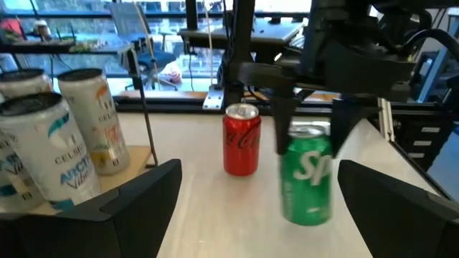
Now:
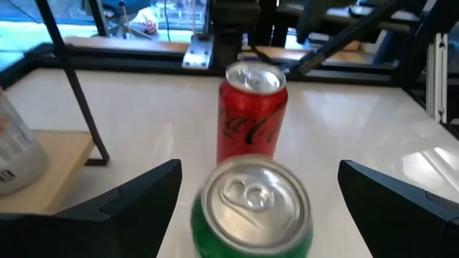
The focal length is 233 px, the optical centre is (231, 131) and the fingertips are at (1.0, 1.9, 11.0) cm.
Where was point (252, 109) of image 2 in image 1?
[240, 127]
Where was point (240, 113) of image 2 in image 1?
[233, 130]
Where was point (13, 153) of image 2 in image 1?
[118, 151]
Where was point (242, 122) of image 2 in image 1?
[234, 135]
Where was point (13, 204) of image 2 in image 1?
[117, 178]
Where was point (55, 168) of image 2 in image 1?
[133, 164]
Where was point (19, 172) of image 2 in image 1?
[120, 162]
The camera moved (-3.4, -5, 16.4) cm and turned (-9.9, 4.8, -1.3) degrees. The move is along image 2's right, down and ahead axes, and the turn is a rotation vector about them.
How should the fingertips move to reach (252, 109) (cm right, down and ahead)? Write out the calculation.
Same point in image 1: (240, 127)
Lens distortion: small
Corrected for the turn = (240, 127) rotated by (9.9, -4.8, 1.3) degrees = (221, 86)
Parallax in x = 221 - 252 = -31 px
Pixels from centre = 221 - 231 = -10 px
Depth = (focal length * move right - pixels from centre * move ahead) / parallax = (233 * (-3.4) - (-10) * 16.4) / (-31) = (-792.2 - (-164)) / (-31) = -628.2 / (-31) = 20.3 cm
Right of the camera = (x - centre x) * depth / focal length = (252 - 231) * 20.3 / 233 = 1.8 cm
Down from the camera = (y - centre y) * depth / focal length = (109 - 131) * 20.3 / 233 = -1.9 cm
Offset = (right, down, depth) - fingertips = (1.8, -1.9, 20.3) - (1.0, 1.9, 11.0) = (0.8, -3.8, 9.3) cm
Would the fingertips close on that exact spot? no
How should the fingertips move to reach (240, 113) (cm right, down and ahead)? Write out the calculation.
Same point in image 1: (233, 130)
Lens distortion: small
Corrected for the turn = (233, 130) rotated by (9.9, -4.8, 1.3) degrees = (214, 89)
Parallax in x = 214 - 240 = -26 px
Pixels from centre = 214 - 231 = -17 px
Depth = (focal length * move right - pixels from centre * move ahead) / parallax = (233 * (-3.4) - (-17) * 16.4) / (-26) = (-792.2 - (-278.8)) / (-26) = -513.4 / (-26) = 19.7 cm
Right of the camera = (x - centre x) * depth / focal length = (240 - 231) * 19.7 / 233 = 0.8 cm
Down from the camera = (y - centre y) * depth / focal length = (113 - 131) * 19.7 / 233 = -1.5 cm
Offset = (right, down, depth) - fingertips = (0.8, -1.5, 19.7) - (1.0, 1.9, 11.0) = (-0.2, -3.4, 8.7) cm
Would the fingertips close on that exact spot? no
